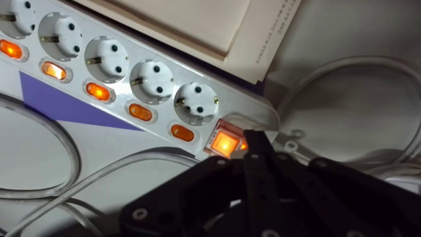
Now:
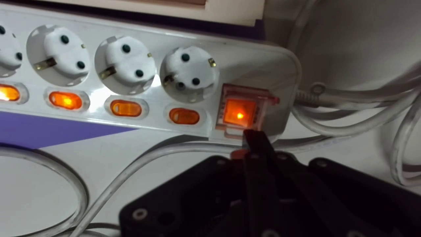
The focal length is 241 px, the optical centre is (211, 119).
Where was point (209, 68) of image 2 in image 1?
[213, 103]
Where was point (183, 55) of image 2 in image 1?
[196, 87]
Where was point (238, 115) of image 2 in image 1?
[224, 146]
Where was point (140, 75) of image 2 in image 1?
[160, 91]
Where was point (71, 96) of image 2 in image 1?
[103, 90]
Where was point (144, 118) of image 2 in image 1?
[151, 124]
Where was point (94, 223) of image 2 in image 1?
[74, 198]
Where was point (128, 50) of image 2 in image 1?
[157, 71]
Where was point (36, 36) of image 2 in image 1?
[96, 40]
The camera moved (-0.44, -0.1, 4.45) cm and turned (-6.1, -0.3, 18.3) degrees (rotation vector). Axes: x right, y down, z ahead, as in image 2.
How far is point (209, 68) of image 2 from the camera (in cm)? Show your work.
Same point in image 1: (213, 103)
Lens distortion: small
Without the rotation = (213, 103) rotated by (6.1, 0.3, -18.3) degrees = (205, 77)
Disparity in y = 77 - 68 = 9 px, too small to triangulate
Estimated depth ~ 17.4 cm
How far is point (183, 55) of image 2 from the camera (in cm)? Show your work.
Same point in image 1: (196, 87)
Lens distortion: small
Without the rotation = (196, 87) rotated by (6.1, 0.3, -18.3) degrees = (183, 67)
Disparity in y = 67 - 55 = 12 px
Pixels from centre = 67 - 119 = -52 px
Depth = (focal length * move down - pixels from centre * move ahead) / disparity = (241 * (-0.1) - (-52) * 4.45) / 12 = (-24.1 - (-231.4)) / 12 = 207.3 / 12 = 17.3 cm
